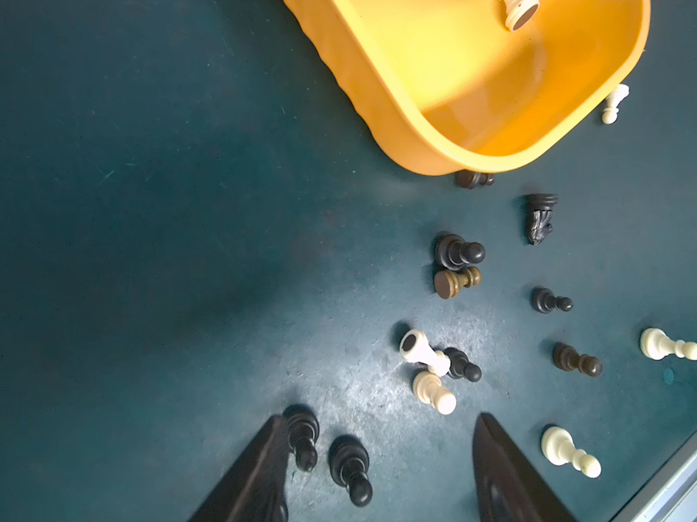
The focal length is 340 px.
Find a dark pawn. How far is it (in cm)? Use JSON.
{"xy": [347, 452], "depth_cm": 17.5}
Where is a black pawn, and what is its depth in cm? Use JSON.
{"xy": [304, 424], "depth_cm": 16.7}
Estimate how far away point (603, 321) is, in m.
0.24
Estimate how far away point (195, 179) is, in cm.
16.4
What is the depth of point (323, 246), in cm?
18.2
